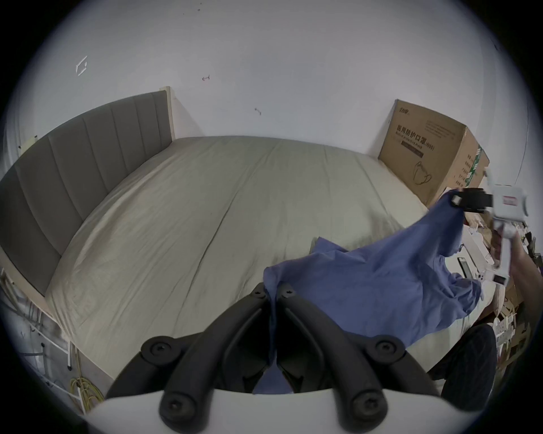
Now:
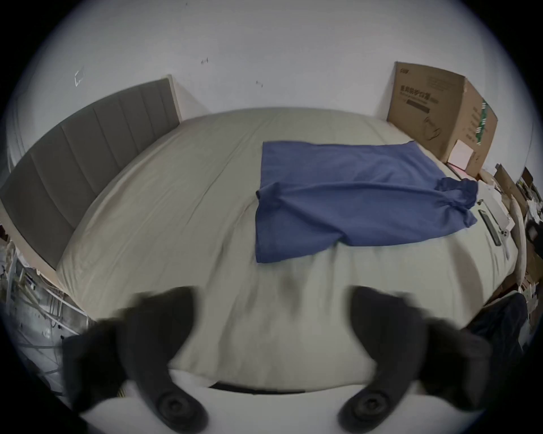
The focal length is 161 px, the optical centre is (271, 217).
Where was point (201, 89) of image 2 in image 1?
[199, 108]
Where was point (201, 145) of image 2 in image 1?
[194, 183]
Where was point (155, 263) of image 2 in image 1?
[160, 328]
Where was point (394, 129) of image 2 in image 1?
[385, 169]
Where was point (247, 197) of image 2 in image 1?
[244, 267]
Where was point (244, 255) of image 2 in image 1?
hidden
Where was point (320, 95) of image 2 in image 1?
[316, 129]
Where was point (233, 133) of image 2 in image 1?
[227, 171]
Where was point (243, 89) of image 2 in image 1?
[240, 115]
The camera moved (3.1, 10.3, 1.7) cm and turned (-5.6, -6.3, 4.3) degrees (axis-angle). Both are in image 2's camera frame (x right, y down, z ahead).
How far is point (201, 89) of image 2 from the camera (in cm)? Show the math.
Same point in image 1: (199, 108)
Lens distortion: too large to triangulate
Depth ≈ 76.6 cm
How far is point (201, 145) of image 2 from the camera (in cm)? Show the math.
Same point in image 1: (194, 183)
Lens distortion: too large to triangulate
Depth ≈ 48.1 cm
